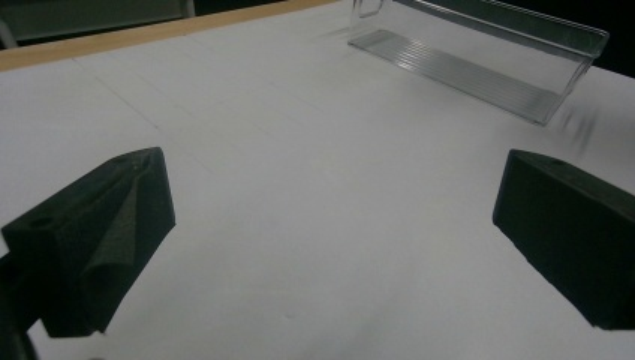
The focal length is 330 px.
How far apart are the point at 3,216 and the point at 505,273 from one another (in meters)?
0.286

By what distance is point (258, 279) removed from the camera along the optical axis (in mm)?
170

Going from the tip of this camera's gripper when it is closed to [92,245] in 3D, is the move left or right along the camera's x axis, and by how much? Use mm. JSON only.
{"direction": "left", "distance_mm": 46}

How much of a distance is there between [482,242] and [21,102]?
35.8cm

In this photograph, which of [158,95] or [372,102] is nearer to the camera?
[158,95]

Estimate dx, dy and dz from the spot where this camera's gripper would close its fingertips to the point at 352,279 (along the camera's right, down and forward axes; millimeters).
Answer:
(14, 58, 68)

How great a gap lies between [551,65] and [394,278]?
27.8 centimetres

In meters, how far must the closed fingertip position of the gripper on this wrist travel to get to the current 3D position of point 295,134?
0.166

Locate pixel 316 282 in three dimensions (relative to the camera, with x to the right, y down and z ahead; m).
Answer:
(-0.001, 0.054, 0.173)

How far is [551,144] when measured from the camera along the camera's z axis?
1.003 ft

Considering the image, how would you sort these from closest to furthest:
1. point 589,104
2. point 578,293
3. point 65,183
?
point 578,293 < point 65,183 < point 589,104

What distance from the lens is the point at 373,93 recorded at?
33.7 cm

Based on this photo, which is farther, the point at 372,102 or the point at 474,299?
the point at 372,102

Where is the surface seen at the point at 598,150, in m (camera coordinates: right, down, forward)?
(0.268, -0.028, 0.308)

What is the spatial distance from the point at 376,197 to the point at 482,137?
0.472 feet

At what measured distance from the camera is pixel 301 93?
319 millimetres

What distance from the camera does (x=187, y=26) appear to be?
1.426 ft

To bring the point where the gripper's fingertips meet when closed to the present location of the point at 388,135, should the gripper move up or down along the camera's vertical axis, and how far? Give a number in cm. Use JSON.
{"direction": "up", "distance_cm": 3.4}

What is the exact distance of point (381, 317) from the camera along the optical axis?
16.3cm

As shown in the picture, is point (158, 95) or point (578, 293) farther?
point (158, 95)

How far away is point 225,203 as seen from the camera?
20.5 cm

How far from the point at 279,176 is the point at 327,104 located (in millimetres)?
112

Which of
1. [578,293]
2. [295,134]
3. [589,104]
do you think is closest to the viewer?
[578,293]

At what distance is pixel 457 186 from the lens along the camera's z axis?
24.4 cm

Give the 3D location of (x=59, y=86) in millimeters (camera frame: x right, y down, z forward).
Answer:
(-224, -82, 280)

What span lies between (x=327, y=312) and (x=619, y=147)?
34.3 cm

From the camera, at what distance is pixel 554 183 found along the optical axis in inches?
2.81
